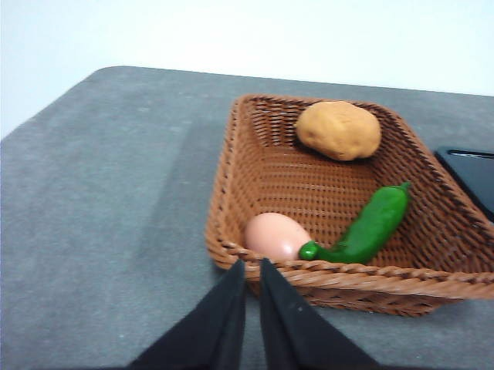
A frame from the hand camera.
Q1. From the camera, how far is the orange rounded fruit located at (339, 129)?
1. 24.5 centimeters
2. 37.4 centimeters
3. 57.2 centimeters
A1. 2.

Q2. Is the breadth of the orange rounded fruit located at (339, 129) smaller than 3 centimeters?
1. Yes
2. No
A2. 2.

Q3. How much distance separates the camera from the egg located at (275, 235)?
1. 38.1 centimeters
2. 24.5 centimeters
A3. 2.

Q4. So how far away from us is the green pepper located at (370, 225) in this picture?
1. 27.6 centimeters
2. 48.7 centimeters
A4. 1.

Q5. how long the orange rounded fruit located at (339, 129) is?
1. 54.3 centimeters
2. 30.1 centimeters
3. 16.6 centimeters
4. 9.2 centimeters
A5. 4.

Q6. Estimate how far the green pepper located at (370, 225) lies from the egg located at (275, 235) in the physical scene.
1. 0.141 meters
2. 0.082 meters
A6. 2.

